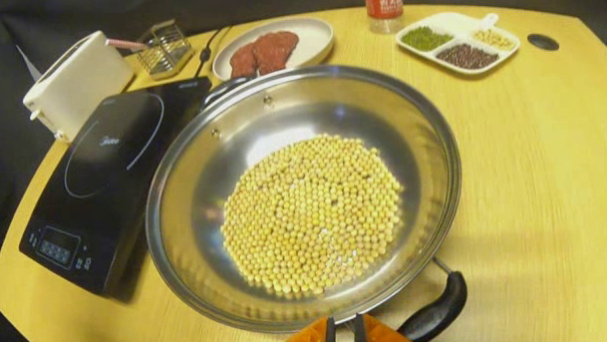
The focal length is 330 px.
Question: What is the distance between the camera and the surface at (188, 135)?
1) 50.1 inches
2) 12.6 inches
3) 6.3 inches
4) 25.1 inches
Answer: 2)

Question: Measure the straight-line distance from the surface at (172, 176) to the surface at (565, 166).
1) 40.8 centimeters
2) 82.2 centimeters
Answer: 1)

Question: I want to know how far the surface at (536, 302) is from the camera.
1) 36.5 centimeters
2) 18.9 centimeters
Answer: 2)

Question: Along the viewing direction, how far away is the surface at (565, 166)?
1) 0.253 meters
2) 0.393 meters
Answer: 1)

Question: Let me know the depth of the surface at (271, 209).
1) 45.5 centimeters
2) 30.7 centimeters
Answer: 2)

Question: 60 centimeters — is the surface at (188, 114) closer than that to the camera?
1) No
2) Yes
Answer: 2)

